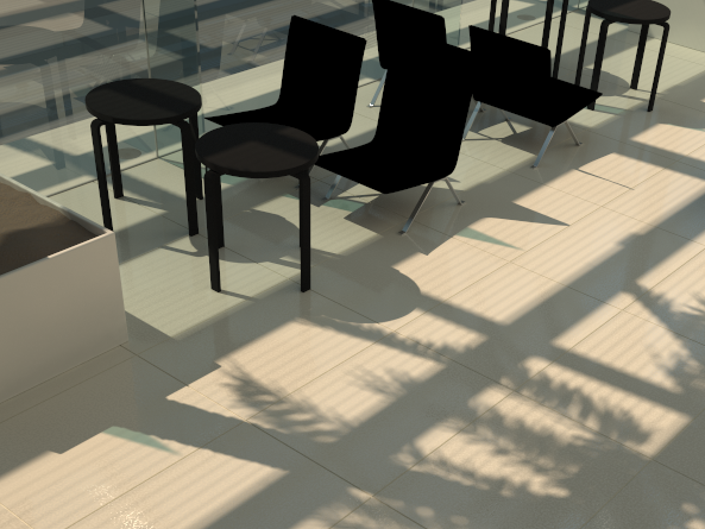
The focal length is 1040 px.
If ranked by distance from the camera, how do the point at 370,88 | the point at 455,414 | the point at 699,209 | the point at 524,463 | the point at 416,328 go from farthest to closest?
the point at 370,88 → the point at 699,209 → the point at 416,328 → the point at 455,414 → the point at 524,463

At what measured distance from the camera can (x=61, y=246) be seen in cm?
528

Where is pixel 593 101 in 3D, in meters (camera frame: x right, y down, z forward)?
(2.03, -1.35, 8.88)

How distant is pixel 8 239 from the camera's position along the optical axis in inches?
209

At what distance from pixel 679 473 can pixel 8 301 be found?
3266 mm

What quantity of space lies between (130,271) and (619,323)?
2.90 metres

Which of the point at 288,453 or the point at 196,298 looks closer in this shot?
the point at 288,453

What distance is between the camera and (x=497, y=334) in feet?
19.1

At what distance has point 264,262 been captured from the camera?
21.2 ft

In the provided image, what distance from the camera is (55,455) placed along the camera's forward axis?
4802mm

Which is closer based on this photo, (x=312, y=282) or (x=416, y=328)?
(x=416, y=328)

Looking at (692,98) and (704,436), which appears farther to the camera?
(692,98)

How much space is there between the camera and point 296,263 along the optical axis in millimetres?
6460

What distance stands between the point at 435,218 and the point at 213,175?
1.83 meters

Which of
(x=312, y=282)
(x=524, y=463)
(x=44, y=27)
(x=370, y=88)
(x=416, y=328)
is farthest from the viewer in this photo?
(x=370, y=88)

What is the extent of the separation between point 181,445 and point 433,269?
7.20 feet

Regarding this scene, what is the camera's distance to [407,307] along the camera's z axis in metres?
6.05

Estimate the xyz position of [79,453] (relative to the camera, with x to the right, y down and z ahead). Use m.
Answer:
(-1.27, 0.88, 4.82)

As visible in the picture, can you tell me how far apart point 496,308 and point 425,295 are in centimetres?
43

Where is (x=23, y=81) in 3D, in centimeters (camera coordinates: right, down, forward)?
(-199, -108, 672)

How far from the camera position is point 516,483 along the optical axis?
4.70 m

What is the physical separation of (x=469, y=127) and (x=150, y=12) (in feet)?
8.22

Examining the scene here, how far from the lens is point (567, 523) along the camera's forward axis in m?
4.46
